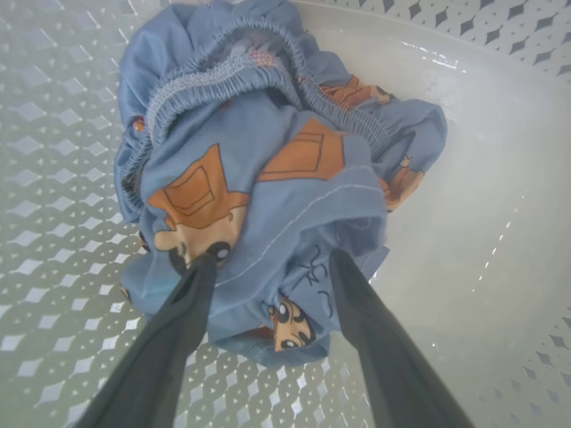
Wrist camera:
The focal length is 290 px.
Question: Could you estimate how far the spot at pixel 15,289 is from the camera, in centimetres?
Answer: Approximately 10.7 centimetres

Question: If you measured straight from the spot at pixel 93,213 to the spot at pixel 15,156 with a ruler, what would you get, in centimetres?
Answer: Approximately 4.3 centimetres

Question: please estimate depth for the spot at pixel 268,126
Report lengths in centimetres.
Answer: Approximately 10.4 centimetres

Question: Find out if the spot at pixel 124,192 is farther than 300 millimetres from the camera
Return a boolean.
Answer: False

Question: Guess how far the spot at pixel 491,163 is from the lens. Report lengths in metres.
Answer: Approximately 0.134 metres

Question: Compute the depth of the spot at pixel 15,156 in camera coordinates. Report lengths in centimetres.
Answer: Approximately 9.9 centimetres

